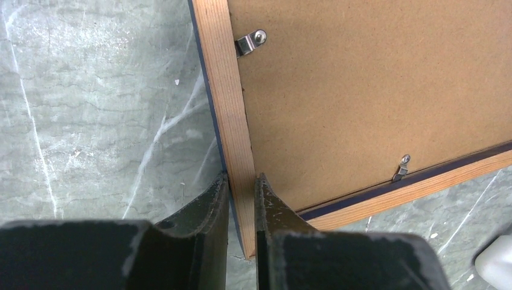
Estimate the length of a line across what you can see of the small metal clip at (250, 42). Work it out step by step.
Real size ≈ 1.7 cm
Opposite edges: (236, 50), (265, 35)
Size in pixels = √((265 − 236)² + (50 − 35)²) = 33 px
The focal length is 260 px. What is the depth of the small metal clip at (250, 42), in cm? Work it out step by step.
Depth = focal length × real size / size in pixels = 260 × 1.7 / 33 = 13.4 cm
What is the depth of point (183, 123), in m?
0.141
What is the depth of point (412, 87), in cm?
16.7
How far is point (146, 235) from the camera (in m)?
0.037
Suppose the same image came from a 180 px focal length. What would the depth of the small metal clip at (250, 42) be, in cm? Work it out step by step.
Depth = focal length × real size / size in pixels = 180 × 1.7 / 33 = 9.3 cm
